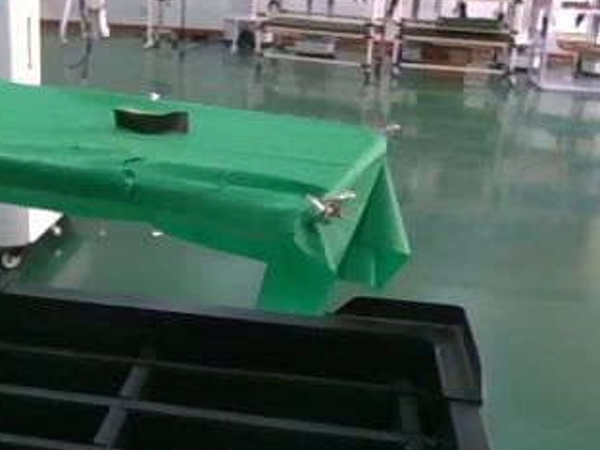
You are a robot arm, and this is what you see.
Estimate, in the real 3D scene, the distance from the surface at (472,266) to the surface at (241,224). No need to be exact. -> 2.0 metres
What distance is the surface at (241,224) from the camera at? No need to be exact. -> 1.0 metres
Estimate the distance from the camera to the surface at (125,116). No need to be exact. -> 1.4 metres
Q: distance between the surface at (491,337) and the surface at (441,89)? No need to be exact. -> 3.9 metres
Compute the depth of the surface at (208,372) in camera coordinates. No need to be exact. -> 0.4 metres
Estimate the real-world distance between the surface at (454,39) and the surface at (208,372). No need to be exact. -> 6.0 metres
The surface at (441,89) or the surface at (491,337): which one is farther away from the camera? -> The surface at (441,89)
